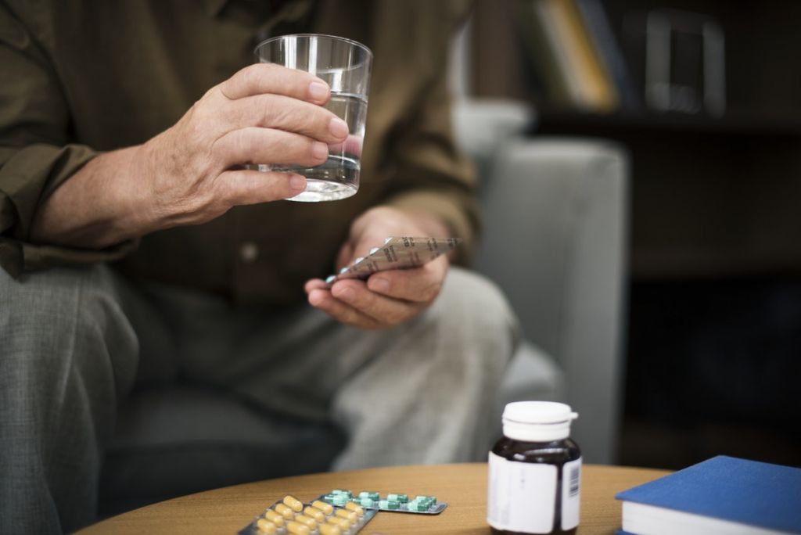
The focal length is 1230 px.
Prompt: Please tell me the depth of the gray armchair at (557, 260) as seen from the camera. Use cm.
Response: 127.7

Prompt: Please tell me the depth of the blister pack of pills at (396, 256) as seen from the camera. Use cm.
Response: 75.9

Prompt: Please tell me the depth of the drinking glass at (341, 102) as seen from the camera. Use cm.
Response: 72.8

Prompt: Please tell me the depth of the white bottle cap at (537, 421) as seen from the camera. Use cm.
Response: 61.3

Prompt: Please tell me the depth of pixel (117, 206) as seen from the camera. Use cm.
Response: 78.4

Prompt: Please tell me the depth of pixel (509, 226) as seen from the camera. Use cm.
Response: 135.3

